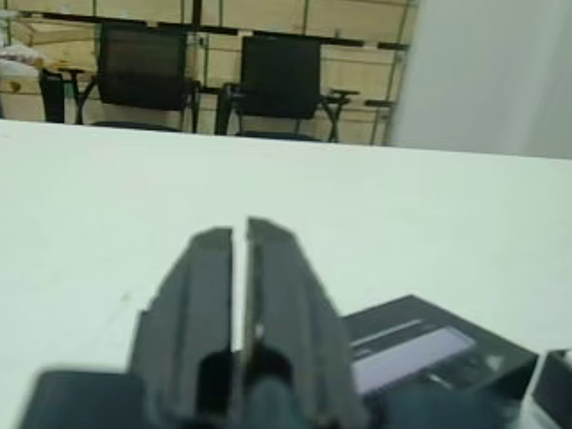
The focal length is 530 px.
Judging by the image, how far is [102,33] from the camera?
2617 millimetres

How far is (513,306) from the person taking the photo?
0.941 ft

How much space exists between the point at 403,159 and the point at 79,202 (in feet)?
1.412

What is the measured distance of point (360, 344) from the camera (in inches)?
6.89

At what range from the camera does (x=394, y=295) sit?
0.281m

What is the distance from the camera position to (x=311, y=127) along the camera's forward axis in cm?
305.7

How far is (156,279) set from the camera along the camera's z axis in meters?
0.261

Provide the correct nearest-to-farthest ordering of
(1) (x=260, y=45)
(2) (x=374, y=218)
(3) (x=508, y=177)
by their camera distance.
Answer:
(2) (x=374, y=218) → (3) (x=508, y=177) → (1) (x=260, y=45)

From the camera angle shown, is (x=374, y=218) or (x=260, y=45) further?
(x=260, y=45)

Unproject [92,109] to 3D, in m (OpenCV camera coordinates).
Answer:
(-1.017, -0.548, 2.766)

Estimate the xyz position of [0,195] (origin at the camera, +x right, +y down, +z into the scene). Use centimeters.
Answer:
(-20.3, -1.4, 36.3)

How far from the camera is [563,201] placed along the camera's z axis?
55.2cm

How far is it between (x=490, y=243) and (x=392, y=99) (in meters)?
2.903

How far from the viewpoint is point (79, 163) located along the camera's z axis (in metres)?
0.478

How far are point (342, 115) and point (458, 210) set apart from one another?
9.024 feet

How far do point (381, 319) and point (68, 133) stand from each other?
524 mm

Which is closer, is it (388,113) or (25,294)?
(25,294)

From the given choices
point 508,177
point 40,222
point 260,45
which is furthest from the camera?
point 260,45

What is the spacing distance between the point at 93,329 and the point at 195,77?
2832 millimetres

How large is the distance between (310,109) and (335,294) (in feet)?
8.713

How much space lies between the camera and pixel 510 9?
3.007 metres

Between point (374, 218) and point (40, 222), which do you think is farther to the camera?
point (374, 218)

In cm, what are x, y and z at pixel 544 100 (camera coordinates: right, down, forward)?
(138.4, -59.7, 312.1)
